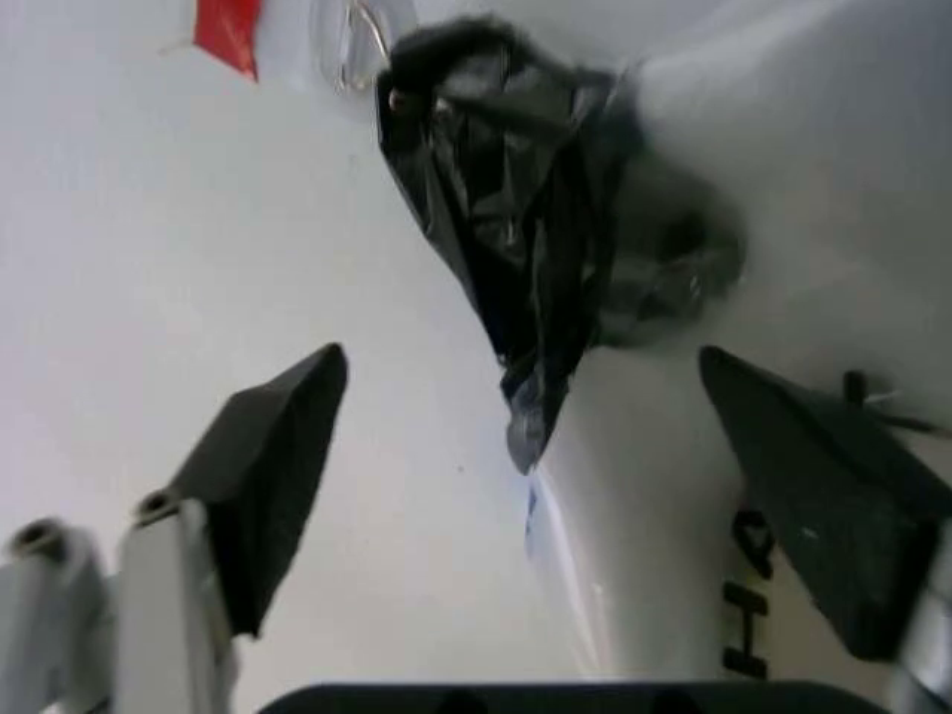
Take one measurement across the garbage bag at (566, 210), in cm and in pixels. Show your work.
Actual size ~ 7.2 cm
Edges: (445, 262), (670, 166)
Size in pixels = sqrt((670 - 445)**2 + (262 - 166)**2) = 245 px
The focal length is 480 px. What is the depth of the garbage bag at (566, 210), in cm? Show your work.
Distance = focal length * actual size / size in pixels = 480 * 7.2 / 245 = 14.1 cm
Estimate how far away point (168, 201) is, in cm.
21.8
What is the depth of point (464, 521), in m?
0.267
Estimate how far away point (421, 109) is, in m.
0.146
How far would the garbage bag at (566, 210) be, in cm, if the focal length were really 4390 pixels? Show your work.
Distance = focal length * actual size / size in pixels = 4390 * 7.2 / 245 = 129.0 cm
